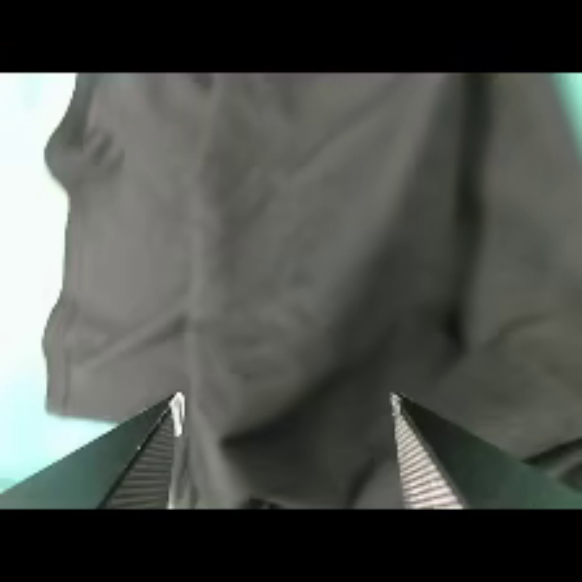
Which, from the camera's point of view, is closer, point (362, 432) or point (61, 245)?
point (362, 432)

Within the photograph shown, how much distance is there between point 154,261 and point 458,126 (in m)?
0.237

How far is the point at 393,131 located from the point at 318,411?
161 millimetres

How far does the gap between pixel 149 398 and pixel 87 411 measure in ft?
0.243

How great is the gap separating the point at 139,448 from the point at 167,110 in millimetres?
363

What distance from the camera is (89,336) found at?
19.53 inches

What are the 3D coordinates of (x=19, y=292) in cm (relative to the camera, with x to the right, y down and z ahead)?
(-21.7, -2.9, 55.4)

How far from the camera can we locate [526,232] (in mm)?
293

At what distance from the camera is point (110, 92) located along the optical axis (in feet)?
1.555

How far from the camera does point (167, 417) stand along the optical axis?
0.151 meters

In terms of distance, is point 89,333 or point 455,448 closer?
point 455,448

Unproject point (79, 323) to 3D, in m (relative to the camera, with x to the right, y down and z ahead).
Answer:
(-0.147, 0.000, 0.503)

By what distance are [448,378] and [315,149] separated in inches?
5.94

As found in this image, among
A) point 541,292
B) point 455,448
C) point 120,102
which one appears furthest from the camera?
point 120,102

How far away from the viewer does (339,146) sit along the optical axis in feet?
1.115

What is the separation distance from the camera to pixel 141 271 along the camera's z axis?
45.9cm

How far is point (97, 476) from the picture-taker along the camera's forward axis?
11.5 cm

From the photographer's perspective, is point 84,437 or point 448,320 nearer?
point 448,320

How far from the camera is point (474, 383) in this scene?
0.315 metres

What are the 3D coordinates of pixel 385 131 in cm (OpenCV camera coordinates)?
(7.2, -10.4, 32.3)

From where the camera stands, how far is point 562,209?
0.928 feet

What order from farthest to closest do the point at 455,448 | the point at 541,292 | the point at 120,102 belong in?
the point at 120,102, the point at 541,292, the point at 455,448

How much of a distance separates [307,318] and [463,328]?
0.085 meters
